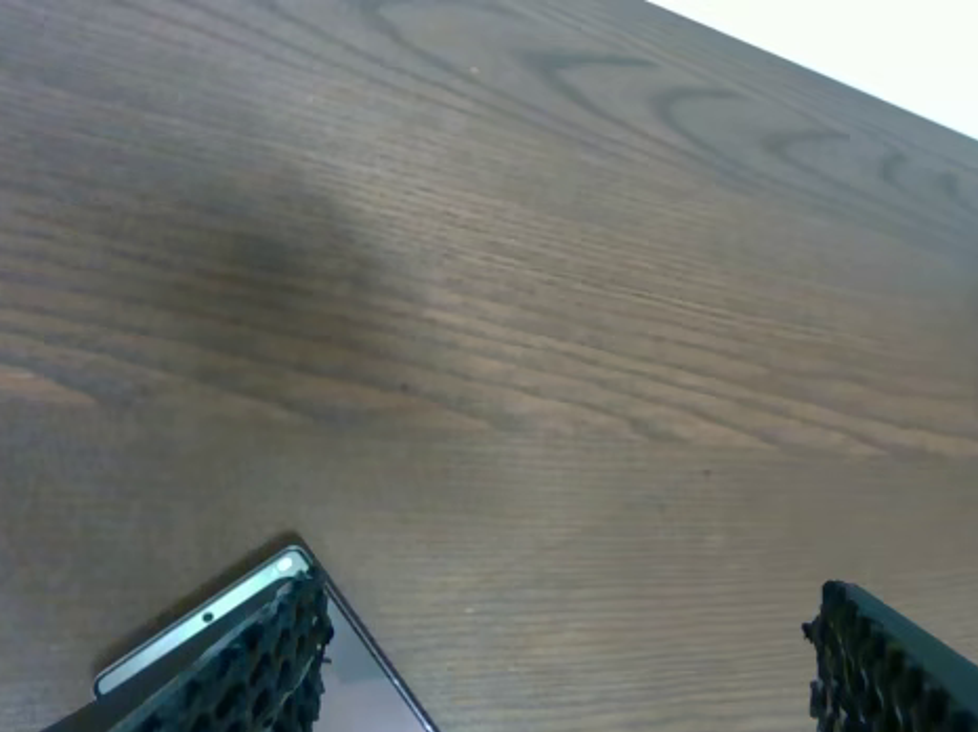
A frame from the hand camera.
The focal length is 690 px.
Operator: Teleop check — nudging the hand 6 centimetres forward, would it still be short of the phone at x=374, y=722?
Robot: Yes
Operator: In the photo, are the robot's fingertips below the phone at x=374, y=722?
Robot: No
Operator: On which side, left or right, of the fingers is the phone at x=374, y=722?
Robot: left
